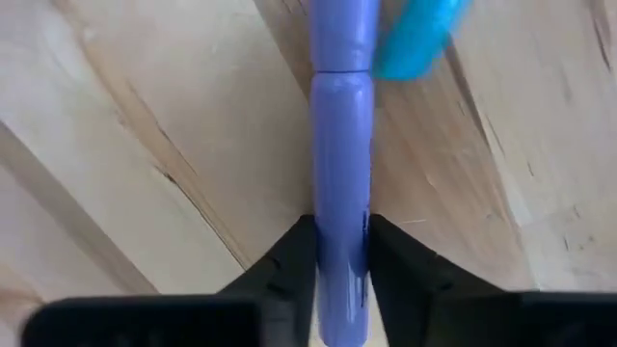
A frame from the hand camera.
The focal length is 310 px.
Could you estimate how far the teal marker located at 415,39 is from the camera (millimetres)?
~76mm

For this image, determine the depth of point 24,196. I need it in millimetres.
~98mm

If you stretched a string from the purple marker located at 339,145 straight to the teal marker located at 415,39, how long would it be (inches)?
~1.2in

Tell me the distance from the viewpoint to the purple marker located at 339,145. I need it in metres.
~0.079m

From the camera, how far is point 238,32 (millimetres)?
~80mm

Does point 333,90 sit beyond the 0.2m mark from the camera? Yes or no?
no

